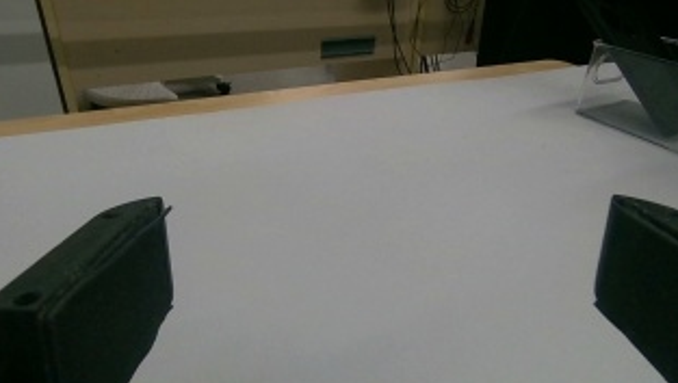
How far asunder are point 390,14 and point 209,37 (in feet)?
2.113

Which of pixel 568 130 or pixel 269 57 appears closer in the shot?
pixel 568 130

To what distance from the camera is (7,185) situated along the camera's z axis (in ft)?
1.029

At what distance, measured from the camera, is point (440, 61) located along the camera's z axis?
1842 mm

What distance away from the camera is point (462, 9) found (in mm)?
1780

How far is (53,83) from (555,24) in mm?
1387

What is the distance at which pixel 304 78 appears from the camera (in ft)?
5.535

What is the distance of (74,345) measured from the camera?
0.203ft

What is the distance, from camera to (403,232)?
29.1 centimetres

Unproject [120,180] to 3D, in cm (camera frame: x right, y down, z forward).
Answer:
(-15.3, -0.8, 32.6)

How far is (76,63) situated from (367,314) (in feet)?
4.472

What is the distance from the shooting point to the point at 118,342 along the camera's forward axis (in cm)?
7.3

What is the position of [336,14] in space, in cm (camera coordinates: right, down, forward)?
(-0.7, -59.4, 156.5)

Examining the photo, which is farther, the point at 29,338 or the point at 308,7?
the point at 308,7

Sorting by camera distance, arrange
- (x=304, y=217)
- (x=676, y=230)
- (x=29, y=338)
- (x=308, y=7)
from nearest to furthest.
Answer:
(x=29, y=338), (x=676, y=230), (x=304, y=217), (x=308, y=7)

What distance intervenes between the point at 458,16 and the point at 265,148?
63.76 inches

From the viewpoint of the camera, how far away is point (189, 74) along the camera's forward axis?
145.0 centimetres

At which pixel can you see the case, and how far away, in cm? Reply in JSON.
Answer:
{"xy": [646, 81], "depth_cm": 41.8}
